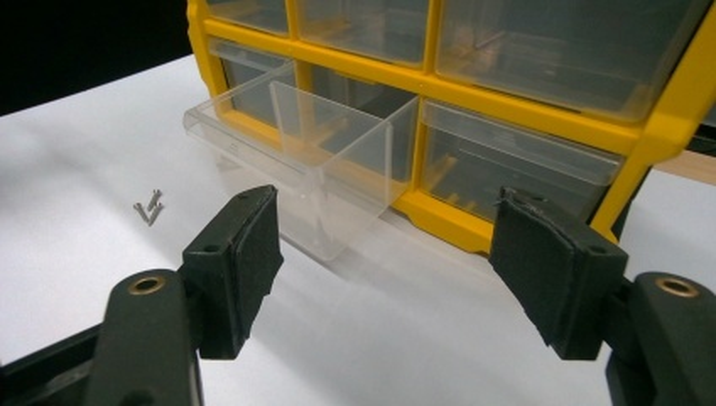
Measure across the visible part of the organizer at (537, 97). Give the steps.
Physical size ≈ 25.2 cm
Opposite edges: (203, 126), (696, 126)
Apparent size = 696 − 203 = 493 px
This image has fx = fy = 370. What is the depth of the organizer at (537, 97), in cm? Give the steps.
Depth = focal length × physical size ÷ apparent size = 370 × 25.2 ÷ 493 = 18.9 cm
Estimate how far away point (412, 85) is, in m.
0.238
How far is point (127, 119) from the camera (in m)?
0.450
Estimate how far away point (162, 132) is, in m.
0.424
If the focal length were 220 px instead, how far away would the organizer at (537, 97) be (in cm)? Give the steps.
Depth = focal length × physical size ÷ apparent size = 220 × 25.2 ÷ 493 = 11.2 cm
